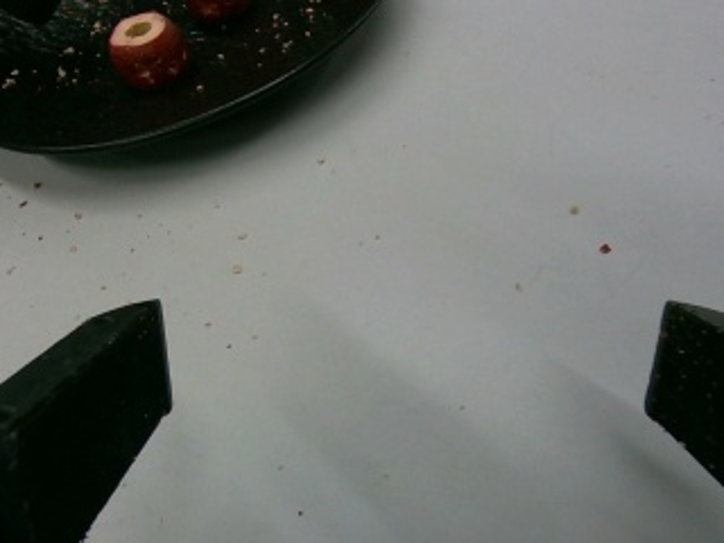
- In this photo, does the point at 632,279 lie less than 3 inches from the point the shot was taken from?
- no
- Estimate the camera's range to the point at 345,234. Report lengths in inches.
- 6.1 inches
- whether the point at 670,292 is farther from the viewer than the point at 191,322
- no
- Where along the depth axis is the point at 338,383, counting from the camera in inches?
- 5.0 inches
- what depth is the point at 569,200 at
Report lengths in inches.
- 5.8 inches
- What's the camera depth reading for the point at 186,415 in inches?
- 5.1 inches
